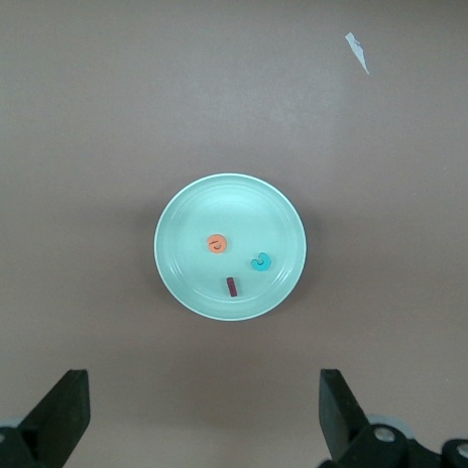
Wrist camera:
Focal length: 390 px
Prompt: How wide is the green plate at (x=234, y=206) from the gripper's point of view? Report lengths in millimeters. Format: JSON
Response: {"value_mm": 197}

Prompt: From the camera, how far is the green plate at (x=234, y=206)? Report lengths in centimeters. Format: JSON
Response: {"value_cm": 51.8}

